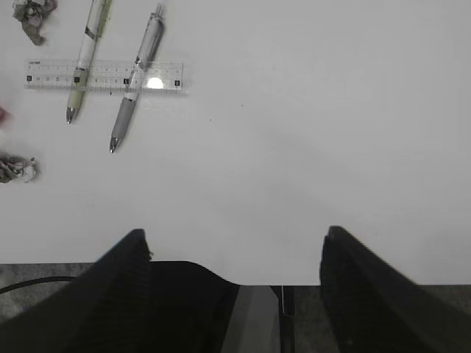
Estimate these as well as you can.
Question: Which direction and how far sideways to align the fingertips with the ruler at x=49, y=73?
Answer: Something like 0.175 m left.

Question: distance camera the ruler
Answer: The depth is 0.357 m.

